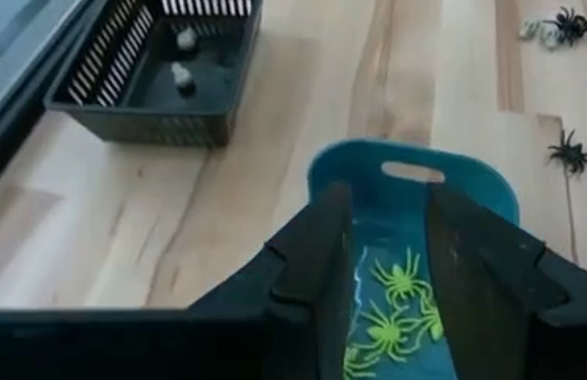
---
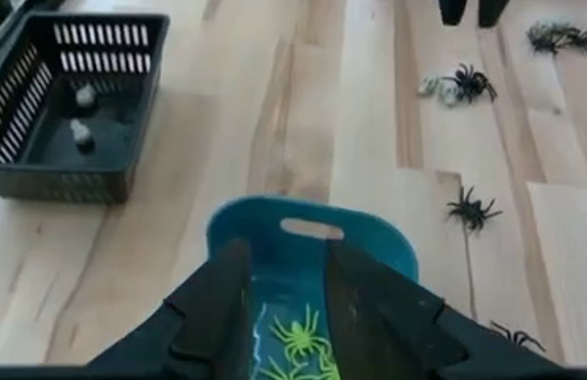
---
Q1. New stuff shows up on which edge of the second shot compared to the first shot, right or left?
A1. right

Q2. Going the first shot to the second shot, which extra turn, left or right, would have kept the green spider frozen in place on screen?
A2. left

